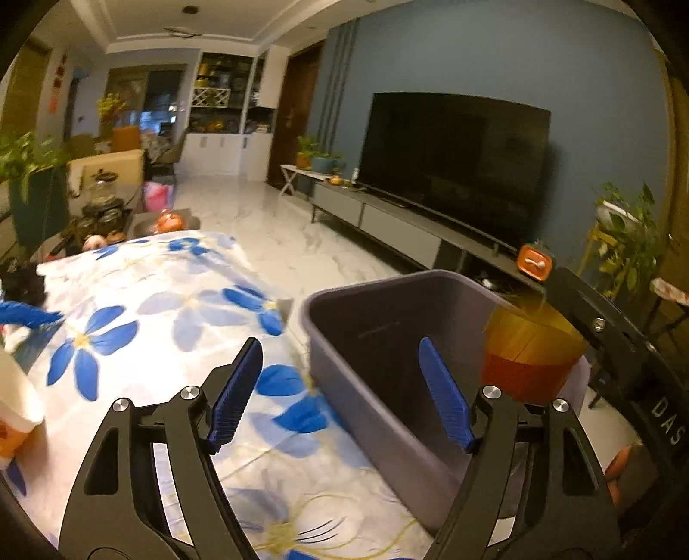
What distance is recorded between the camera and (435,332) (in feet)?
1.078

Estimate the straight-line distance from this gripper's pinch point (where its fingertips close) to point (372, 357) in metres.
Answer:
0.172

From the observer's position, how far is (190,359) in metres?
0.151

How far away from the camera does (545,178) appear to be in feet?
3.492

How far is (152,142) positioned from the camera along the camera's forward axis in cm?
219.2

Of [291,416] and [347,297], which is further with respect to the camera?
[347,297]

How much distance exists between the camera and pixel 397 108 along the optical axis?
1.653 metres

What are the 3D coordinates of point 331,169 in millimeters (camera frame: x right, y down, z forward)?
(-108, -1033, 2424)

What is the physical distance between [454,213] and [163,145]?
132.69 inches

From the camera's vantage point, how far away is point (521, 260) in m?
1.032

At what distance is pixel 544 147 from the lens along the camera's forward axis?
929mm

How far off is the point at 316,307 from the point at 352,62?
295.3 cm

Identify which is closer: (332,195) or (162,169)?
(332,195)

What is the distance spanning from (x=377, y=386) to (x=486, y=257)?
1120 millimetres

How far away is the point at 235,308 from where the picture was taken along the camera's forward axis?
0.227 meters

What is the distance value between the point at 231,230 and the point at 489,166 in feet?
6.104

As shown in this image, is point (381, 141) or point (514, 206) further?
point (381, 141)

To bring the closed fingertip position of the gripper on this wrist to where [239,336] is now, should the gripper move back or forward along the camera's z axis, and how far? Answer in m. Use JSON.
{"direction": "forward", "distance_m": 0.063}

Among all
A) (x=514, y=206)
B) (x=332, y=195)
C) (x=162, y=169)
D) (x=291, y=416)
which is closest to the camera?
(x=291, y=416)

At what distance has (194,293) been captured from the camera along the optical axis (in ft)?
0.713

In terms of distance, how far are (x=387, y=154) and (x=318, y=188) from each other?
0.686 m

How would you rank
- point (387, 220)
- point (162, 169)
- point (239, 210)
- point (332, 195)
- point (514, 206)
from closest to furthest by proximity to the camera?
1. point (514, 206)
2. point (387, 220)
3. point (332, 195)
4. point (239, 210)
5. point (162, 169)

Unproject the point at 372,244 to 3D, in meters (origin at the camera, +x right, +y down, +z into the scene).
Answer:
(0.246, -0.250, 2.114)

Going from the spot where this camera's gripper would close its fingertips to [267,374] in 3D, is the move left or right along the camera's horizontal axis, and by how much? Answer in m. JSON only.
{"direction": "left", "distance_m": 0.053}

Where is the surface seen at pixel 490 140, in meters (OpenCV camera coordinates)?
(0.843, -0.763, 1.177)

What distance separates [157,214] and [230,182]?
130.88 inches

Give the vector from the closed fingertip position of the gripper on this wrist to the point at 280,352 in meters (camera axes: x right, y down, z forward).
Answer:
(-0.050, 0.028, 0.072)
